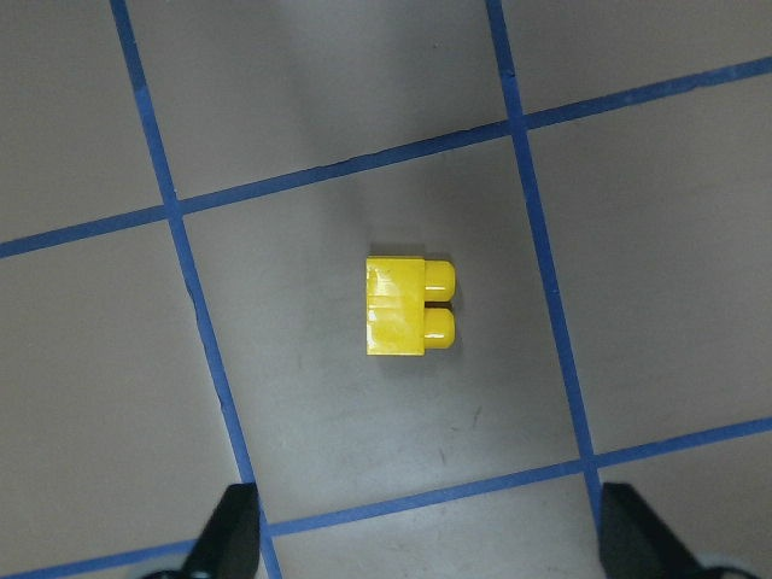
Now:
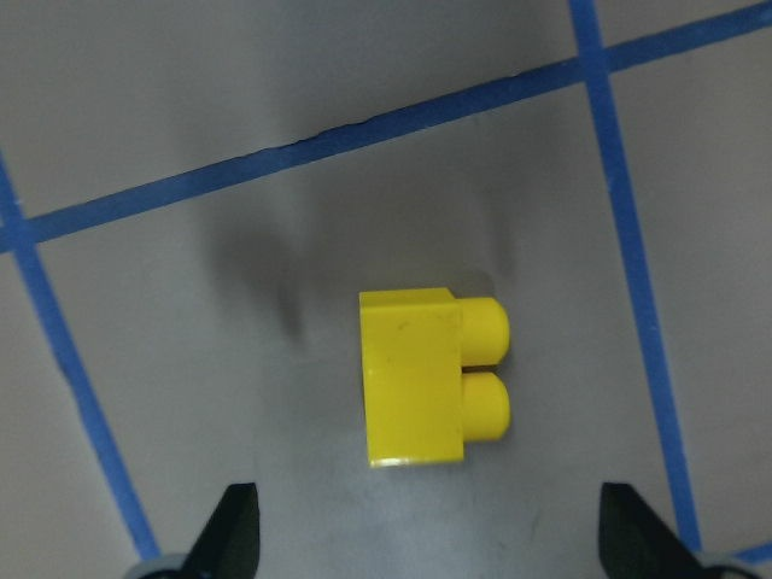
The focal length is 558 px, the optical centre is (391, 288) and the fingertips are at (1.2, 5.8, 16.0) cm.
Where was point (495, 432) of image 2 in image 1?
[445, 343]
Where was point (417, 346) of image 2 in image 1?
[398, 282]
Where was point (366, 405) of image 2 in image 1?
[367, 323]
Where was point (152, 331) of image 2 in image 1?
[243, 272]
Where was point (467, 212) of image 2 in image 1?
[436, 211]
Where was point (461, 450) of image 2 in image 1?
[422, 350]
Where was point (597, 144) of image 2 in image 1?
[519, 173]
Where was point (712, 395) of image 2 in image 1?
[595, 336]
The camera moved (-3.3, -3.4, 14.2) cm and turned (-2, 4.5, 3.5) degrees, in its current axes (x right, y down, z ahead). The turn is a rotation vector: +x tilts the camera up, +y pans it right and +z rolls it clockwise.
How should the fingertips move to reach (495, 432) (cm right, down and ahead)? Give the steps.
Match in image 1: (445, 343)
Lens distortion: small
With the camera's turn undone = (445, 343) rotated by (2, -4.5, -3.5) degrees = (404, 321)
Shift in y = 321 - 432 = -111 px
Pixels from centre = 321 - 288 = 33 px
Depth = (focal length · move down - pixels from centre · move ahead) / shift = (558 · (-3.4) - 33 · 14.2) / (-111) = (-1897.2 - 468.6) / (-111) = -2365.8 / (-111) = 21.3 cm
Right of the camera = (x - centre x) · depth / focal length = (495 - 391) · 21.3 / 558 = 4.0 cm
Down from the camera = (y - centre y) · depth / focal length = (432 - 288) · 21.3 / 558 = 5.5 cm
From the fingertips = (right, down, depth) - fingertips = (4.0, 5.5, 21.3) - (1.2, 5.8, 16.0) = (2.8, -0.3, 5.3) cm
Is that point where the fingertips would close? no
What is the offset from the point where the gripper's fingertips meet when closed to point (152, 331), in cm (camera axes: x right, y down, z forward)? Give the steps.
Match in image 1: (243, 272)
Lens distortion: small
With the camera's turn undone = (243, 272) rotated by (2, -4.5, -3.5) degrees = (193, 263)
Shift in y = 263 - 331 = -68 px
Pixels from centre = 263 - 288 = -25 px
Depth = (focal length · move down - pixels from centre · move ahead) / shift = (558 · (-3.4) - (-25) · 14.2) / (-68) = (-1897.2 - (-355)) / (-68) = -1542.2 / (-68) = 22.7 cm
Right of the camera = (x - centre x) · depth / focal length = (152 - 391) · 22.7 / 558 = -9.7 cm
Down from the camera = (y - centre y) · depth / focal length = (331 - 288) · 22.7 / 558 = 1.7 cm
From the fingertips = (right, down, depth) - fingertips = (-9.7, 1.7, 22.7) - (1.2, 5.8, 16.0) = (-10.9, -4.1, 6.7) cm
Is that point where the fingertips would close? no
